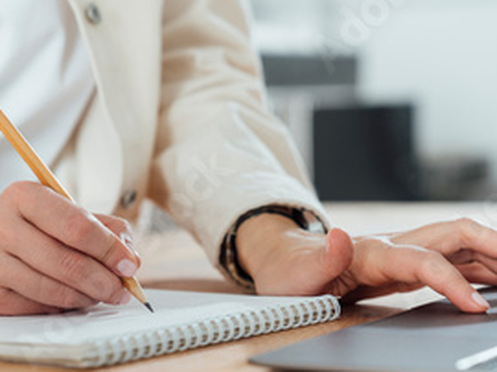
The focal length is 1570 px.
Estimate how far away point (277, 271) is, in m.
0.995
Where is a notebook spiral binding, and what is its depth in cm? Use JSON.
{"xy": [210, 332], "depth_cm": 83.6}
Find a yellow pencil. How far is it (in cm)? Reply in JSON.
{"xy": [34, 162], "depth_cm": 88.5}
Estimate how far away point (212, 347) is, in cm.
84.0
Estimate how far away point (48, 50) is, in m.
1.230
